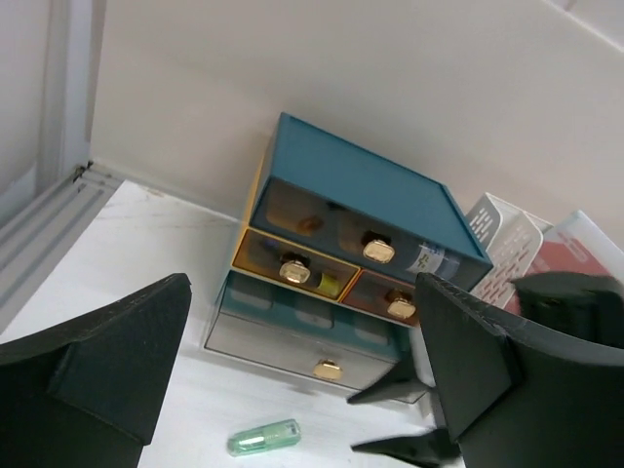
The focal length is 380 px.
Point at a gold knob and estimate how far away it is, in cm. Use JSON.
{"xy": [328, 370], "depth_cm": 49.9}
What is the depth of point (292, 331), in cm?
57.8
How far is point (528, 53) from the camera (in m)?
0.610
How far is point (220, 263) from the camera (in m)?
0.633
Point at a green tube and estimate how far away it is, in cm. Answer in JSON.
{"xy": [280, 434], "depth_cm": 44.3}
